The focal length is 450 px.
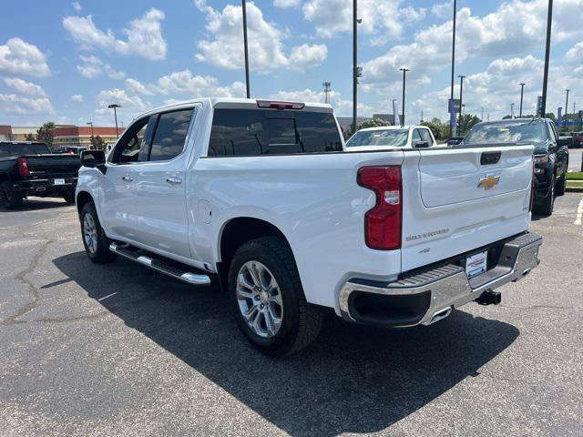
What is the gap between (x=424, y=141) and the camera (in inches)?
491

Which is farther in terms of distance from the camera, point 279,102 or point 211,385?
point 279,102

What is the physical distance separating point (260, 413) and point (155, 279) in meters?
3.28

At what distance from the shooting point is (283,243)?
3232mm

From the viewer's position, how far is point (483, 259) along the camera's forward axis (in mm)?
3240

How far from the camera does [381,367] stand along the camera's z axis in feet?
10.7

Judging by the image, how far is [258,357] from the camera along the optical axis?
348cm

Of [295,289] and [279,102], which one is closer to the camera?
[295,289]

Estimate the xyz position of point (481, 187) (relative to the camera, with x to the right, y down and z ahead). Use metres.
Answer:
(1.29, -0.21, 3.05)

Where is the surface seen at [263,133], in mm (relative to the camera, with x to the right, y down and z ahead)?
(-271, -830, 4391)

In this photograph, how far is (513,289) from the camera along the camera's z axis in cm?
479

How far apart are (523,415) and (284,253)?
1751mm

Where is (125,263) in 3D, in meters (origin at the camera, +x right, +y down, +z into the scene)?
(-2.39, 0.65, 6.48)

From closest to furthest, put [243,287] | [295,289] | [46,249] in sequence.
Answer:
[295,289], [243,287], [46,249]

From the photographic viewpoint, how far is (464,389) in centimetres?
296

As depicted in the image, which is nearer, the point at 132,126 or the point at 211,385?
the point at 211,385

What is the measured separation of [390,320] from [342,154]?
3.35 ft

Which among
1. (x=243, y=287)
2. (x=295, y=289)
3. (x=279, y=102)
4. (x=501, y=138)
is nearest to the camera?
(x=295, y=289)

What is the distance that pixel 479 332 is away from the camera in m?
3.78

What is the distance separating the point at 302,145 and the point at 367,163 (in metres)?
2.23

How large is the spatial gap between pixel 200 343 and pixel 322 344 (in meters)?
1.01

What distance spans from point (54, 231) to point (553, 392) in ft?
30.1

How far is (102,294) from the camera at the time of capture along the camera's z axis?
16.7 ft
